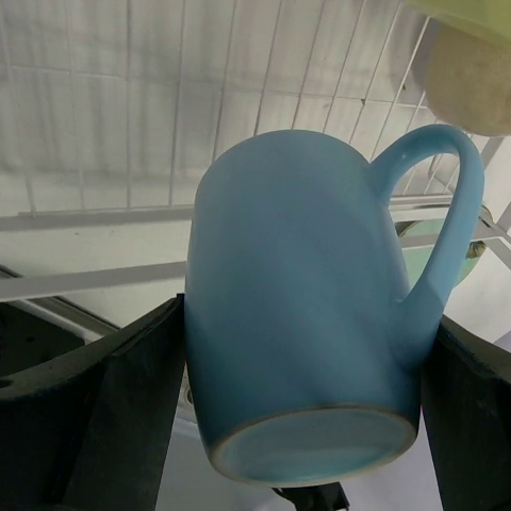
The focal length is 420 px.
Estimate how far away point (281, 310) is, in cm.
10.9
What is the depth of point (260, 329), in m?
0.108
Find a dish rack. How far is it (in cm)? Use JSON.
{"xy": [111, 98], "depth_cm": 26.5}
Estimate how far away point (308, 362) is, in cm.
10.2
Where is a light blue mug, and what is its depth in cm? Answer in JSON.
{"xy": [310, 335], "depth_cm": 10.5}
